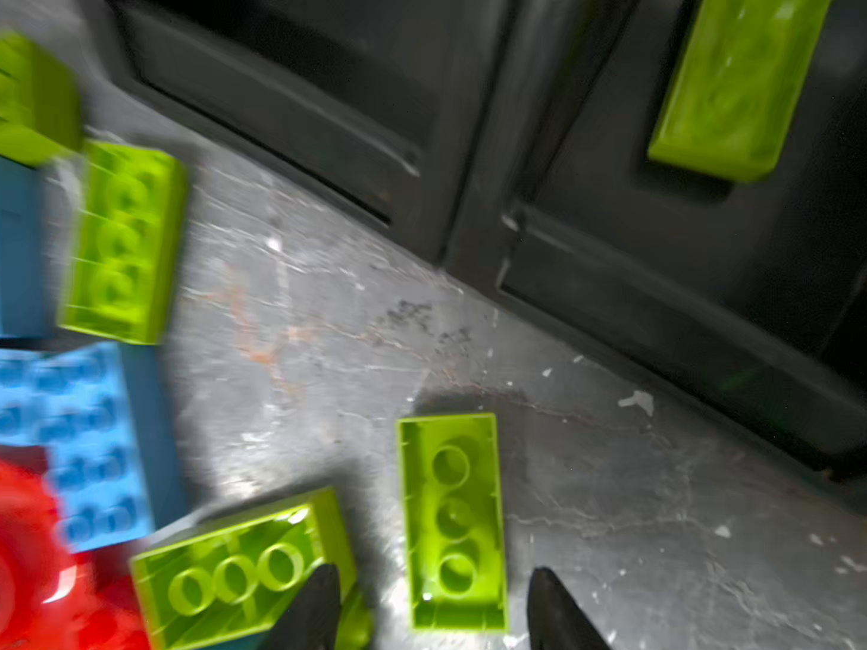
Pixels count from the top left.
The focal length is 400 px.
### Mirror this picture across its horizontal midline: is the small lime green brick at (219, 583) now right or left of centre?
Left

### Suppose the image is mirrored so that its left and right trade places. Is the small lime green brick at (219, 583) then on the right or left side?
Right

